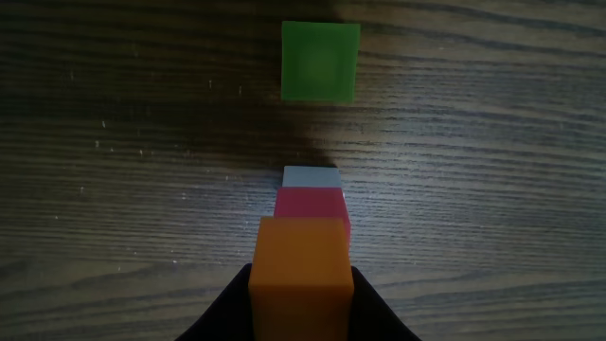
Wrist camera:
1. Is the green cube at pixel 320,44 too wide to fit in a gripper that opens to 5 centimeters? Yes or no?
no
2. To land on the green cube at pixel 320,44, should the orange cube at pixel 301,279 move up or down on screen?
up
